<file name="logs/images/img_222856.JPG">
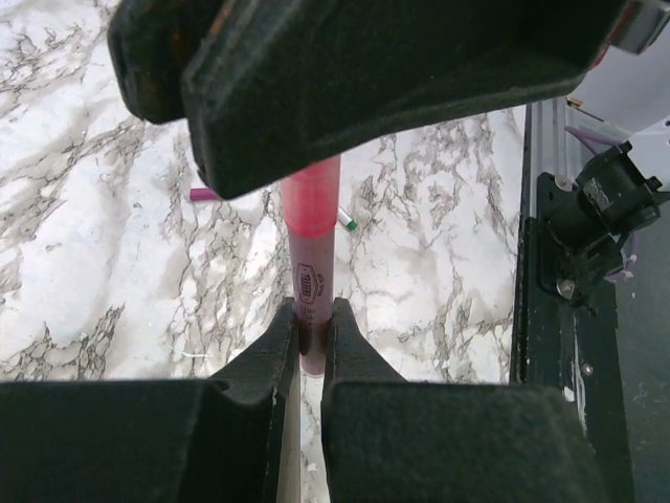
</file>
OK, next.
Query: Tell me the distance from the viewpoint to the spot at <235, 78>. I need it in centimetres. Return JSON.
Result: {"result_cm": 4}
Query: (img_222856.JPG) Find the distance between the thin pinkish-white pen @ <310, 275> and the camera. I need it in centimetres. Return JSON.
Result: {"result_cm": 11}
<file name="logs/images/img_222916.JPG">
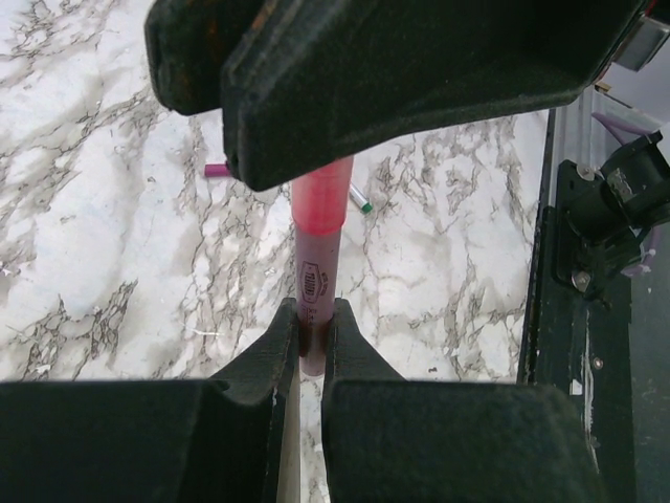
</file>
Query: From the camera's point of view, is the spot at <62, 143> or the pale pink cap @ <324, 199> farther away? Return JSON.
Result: {"result": "spot at <62, 143>"}
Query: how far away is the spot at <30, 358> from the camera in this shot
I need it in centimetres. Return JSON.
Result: {"result_cm": 31}
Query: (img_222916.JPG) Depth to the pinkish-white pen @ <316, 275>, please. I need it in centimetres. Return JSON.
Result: {"result_cm": 11}
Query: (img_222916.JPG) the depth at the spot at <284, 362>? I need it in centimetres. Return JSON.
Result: {"result_cm": 9}
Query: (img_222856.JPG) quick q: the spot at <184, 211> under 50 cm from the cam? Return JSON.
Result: {"result": true}
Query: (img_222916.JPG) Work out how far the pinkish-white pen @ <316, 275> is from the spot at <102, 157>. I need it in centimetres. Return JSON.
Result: {"result_cm": 37}
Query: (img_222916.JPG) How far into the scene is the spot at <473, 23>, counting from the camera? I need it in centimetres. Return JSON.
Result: {"result_cm": 7}
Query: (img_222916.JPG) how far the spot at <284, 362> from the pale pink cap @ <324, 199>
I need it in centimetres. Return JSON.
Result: {"result_cm": 4}
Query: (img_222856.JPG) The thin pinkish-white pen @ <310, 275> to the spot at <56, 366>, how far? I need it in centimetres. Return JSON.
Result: {"result_cm": 31}
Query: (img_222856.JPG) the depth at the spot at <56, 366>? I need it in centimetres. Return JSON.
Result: {"result_cm": 32}
